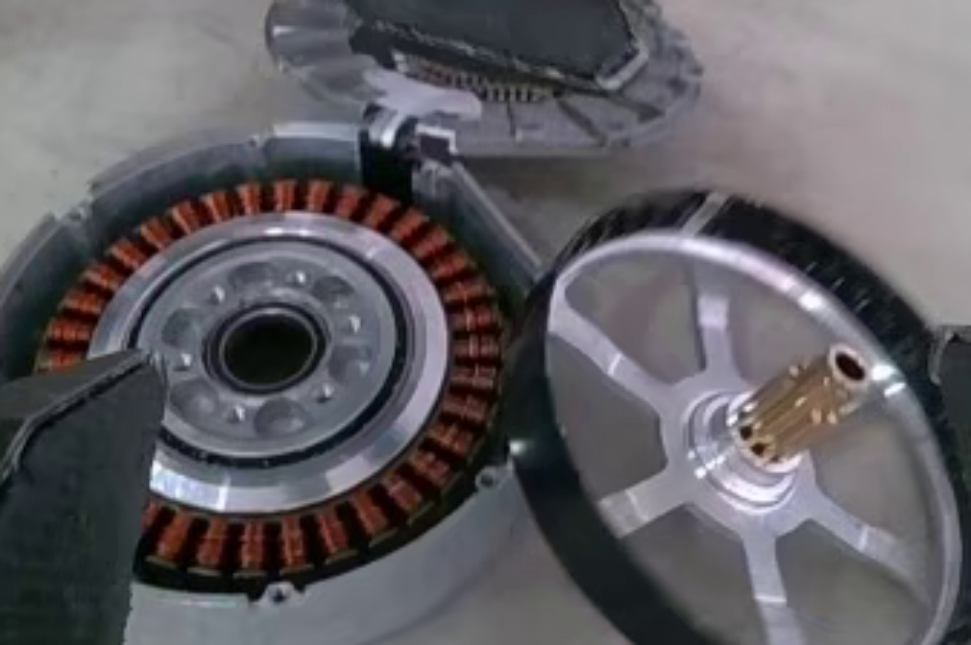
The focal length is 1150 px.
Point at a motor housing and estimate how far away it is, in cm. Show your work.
Location: (266, 367)
Edges: (137, 156), (454, 595)
Size in pixels = √((454 - 137)² + (595 - 156)²) = 541 px
True size ≈ 10.0 cm
Depth = focal length × true size / size in pixels = 1150 × 10.0 / 541 = 21.3 cm
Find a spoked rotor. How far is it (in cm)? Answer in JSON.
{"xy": [753, 456], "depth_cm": 18.0}
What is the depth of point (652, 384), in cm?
18.4
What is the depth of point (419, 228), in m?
0.208
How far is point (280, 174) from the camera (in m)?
0.223
